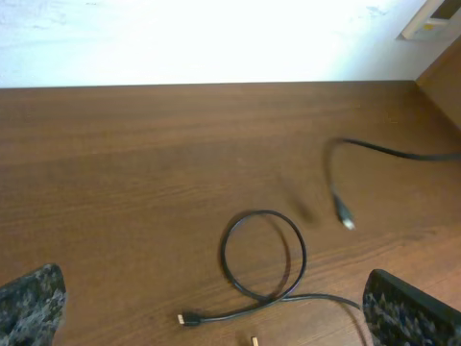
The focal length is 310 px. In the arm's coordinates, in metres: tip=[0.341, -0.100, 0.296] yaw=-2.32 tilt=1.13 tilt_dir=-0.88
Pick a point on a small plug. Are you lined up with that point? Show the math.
Small plug: pixel (188, 318)
Where the gripper would land if it went straight down: below the image
Offset right in the image ≈ 0.047 m
Offset up in the image ≈ 0.058 m
Image right, in the arm's axes = (cos(yaw), sin(yaw)) = (cos(-2.32), sin(-2.32)) = (-0.681, -0.732)
Image up, in the arm's axes = (-sin(yaw), cos(yaw)) = (0.732, -0.681)
Move = offset right * image right + offset up * image up = 0.047 * (-0.681, -0.732) + 0.058 * (0.732, -0.681) = (0.010, -0.074) m
New position = tip + move = (0.341, -0.100) + (0.010, -0.074) = (0.351, -0.174) m
Length of the move = sqrt(0.010^2 + (-0.074)^2) = 0.075 m
Lined up (within 0.02 m)? 0.075 >= 0.02, so no
